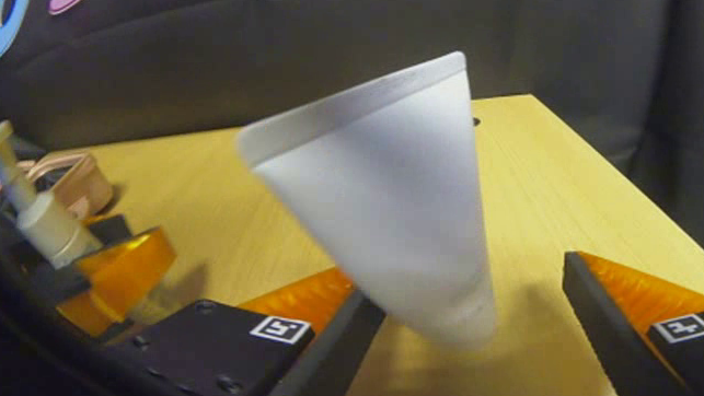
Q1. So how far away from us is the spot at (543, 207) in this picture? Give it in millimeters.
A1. 220 mm

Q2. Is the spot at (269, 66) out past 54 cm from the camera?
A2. No

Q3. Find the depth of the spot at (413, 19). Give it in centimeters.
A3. 33.8 cm

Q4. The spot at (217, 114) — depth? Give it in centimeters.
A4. 47.5 cm

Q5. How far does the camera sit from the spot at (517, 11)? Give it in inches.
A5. 12.1 in

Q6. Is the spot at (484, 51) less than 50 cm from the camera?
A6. Yes

